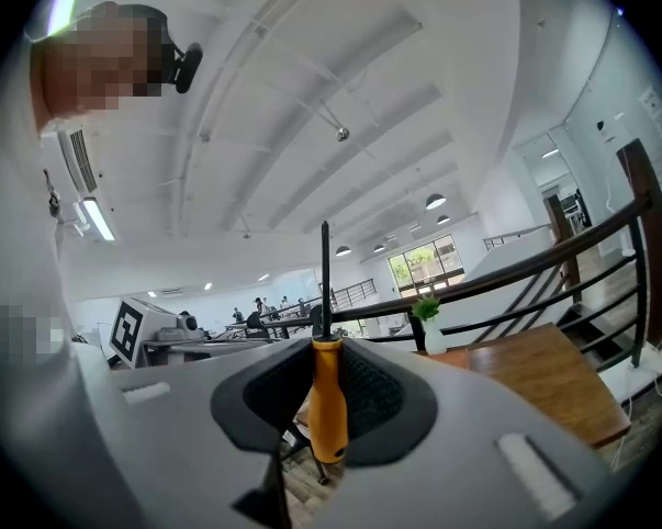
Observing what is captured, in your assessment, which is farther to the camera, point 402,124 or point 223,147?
point 402,124

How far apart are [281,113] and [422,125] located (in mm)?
2979

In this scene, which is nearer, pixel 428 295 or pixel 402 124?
pixel 428 295

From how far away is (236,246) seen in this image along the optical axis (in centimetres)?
486.0

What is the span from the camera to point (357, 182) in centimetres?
448.6

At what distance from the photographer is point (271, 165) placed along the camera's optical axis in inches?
107.15

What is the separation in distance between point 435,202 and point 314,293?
196.73 inches

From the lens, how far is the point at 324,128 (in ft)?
8.30

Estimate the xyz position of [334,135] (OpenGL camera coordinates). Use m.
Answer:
(0.073, 2.505, -2.753)

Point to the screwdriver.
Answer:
(328,406)

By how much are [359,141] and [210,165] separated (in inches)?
116.50

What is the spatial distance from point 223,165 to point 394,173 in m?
4.16

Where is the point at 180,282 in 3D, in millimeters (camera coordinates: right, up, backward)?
(-4329, -543, -3815)

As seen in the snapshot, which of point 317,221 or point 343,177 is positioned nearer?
point 343,177

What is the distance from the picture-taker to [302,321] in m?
1.52

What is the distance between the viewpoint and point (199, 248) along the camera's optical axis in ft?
13.59

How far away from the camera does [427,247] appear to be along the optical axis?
20.972 feet

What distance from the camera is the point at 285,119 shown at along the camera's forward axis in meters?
2.08
